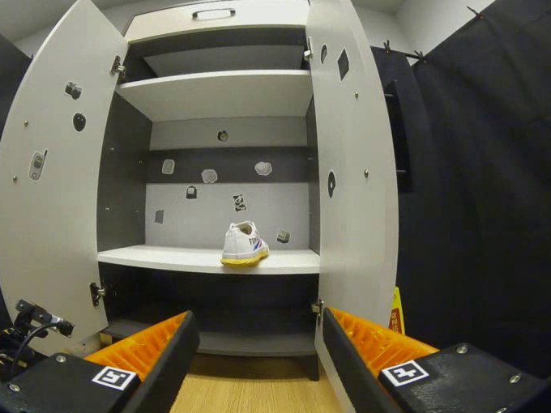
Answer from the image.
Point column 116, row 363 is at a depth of 8 centimeters.
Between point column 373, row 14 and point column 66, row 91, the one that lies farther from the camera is point column 373, row 14.
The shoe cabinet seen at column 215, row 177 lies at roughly 77 centimeters from the camera.
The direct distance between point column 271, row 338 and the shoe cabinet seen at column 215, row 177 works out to 54 centimeters.
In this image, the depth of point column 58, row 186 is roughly 34 centimeters.
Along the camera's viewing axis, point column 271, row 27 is 52 centimeters out.
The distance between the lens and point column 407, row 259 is 89 centimeters.
